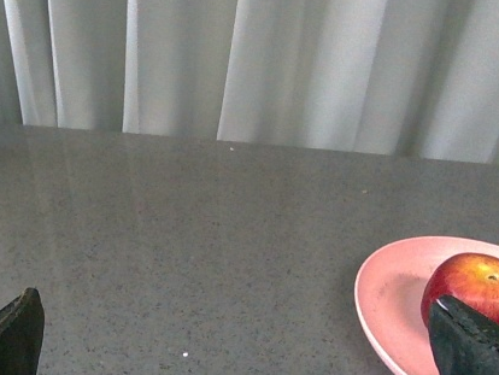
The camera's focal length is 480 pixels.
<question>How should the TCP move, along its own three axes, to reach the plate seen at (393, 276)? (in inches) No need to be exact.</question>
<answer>8 inches right, 9 inches down and 12 inches forward</answer>
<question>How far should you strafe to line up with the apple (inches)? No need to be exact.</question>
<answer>9 inches right</answer>
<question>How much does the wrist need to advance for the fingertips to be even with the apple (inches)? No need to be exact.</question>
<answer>8 inches</answer>
